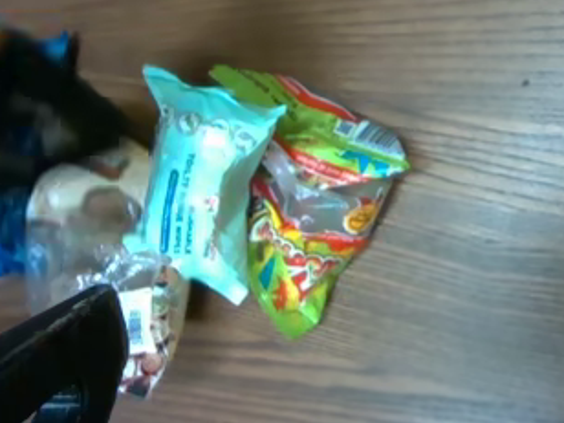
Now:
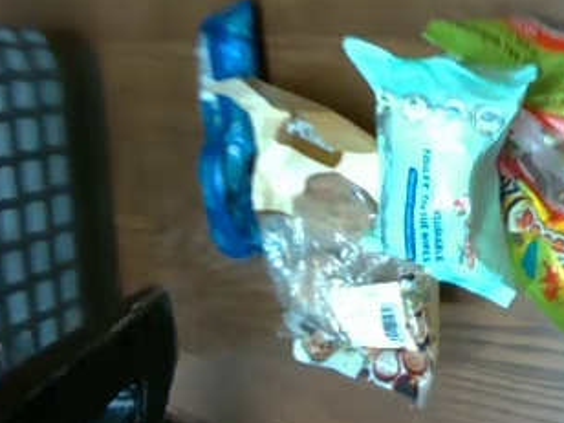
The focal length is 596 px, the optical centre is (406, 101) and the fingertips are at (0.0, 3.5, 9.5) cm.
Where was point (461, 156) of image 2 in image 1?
[218, 163]
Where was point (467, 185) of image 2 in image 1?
[219, 187]
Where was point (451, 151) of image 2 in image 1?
[210, 158]
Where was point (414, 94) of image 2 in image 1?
[191, 112]
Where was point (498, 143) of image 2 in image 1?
[251, 163]
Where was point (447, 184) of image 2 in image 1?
[202, 184]
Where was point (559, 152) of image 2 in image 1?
[298, 179]
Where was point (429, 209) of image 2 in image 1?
[185, 204]
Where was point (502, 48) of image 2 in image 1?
[269, 96]
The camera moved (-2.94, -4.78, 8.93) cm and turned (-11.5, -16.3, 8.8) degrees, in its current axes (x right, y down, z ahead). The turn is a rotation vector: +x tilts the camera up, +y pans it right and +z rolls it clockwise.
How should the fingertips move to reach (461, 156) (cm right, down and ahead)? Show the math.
Same point in image 1: (218, 163)
Lens distortion: small
Corrected for the turn = (218, 163) rotated by (11.5, 16.3, -8.8) degrees = (396, 57)
Parallax in y = 57 - 156 = -99 px
Pixels from centre = 57 - 101 = -44 px
Depth = (focal length * move down - pixels from centre * move ahead) / parallax = (596 * (-4.78) - (-44) * 8.93) / (-99) = (-2848.88 - (-392.92)) / (-99) = -2455.96 / (-99) = 24.8 cm
Right of the camera = (x - centre x) * depth / focal length = (461 - 406) * 24.8 / 596 = 2.3 cm
Down from the camera = (y - centre y) * depth / focal length = (156 - 101) * 24.8 / 596 = 2.3 cm
From the fingertips = (right, down, depth) - fingertips = (2.3, 2.3, 24.8) - (0.0, 3.5, 9.5) = (2.3, -1.2, 15.3) cm
Between the fingers? no
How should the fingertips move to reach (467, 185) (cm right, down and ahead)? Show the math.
Same point in image 1: (219, 187)
Lens distortion: small
Corrected for the turn = (219, 187) rotated by (11.5, 16.3, -8.8) degrees = (401, 79)
Parallax in y = 79 - 185 = -106 px
Pixels from centre = 79 - 101 = -22 px
Depth = (focal length * move down - pixels from centre * move ahead) / parallax = (596 * (-4.78) - (-22) * 8.93) / (-106) = (-2848.88 - (-196.46)) / (-106) = -2652.42 / (-106) = 25.0 cm
Right of the camera = (x - centre x) * depth / focal length = (467 - 406) * 25.0 / 596 = 2.6 cm
Down from the camera = (y - centre y) * depth / focal length = (185 - 101) * 25.0 / 596 = 3.5 cm
From the fingertips = (right, down, depth) - fingertips = (2.6, 3.5, 25.0) - (0.0, 3.5, 9.5) = (2.6, 0.0, 15.5) cm
Between the fingers? no
